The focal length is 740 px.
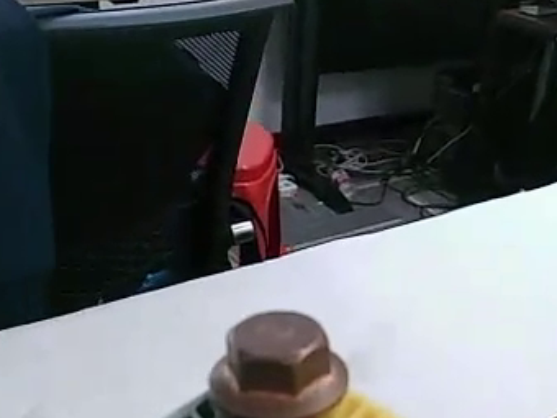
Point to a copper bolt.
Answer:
(279, 371)

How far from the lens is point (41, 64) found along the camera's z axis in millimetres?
658

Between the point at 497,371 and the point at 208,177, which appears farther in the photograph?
the point at 208,177

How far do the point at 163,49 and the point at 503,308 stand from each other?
41.9 centimetres

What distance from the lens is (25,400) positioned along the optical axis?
1.657ft

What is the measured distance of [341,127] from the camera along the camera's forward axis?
305.1cm

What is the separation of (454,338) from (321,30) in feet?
7.393

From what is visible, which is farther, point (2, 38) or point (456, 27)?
point (456, 27)

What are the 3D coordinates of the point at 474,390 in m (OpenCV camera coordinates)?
(0.151, 0.140, 0.557)

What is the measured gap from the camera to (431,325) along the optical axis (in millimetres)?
622

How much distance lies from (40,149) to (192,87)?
204 mm

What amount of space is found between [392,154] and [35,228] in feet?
7.681

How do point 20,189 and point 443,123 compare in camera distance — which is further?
point 443,123

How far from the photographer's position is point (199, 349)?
555 mm

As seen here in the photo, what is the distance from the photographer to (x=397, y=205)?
253.0 centimetres

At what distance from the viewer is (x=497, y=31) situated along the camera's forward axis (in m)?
2.425

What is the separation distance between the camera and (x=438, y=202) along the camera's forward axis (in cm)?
255.5

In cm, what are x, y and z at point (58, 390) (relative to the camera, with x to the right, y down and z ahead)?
(-15.1, 12.5, 51.3)
